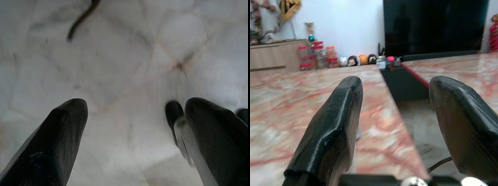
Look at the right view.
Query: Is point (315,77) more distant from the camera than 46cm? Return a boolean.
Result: True
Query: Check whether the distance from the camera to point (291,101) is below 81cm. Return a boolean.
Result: True
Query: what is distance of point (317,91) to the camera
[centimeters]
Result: Approximately 59.5cm.
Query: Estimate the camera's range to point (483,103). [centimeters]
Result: 6.4cm, roughly.
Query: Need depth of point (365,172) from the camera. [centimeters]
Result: Approximately 23.4cm.
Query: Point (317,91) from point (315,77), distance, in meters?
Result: The distance is about 0.232m.
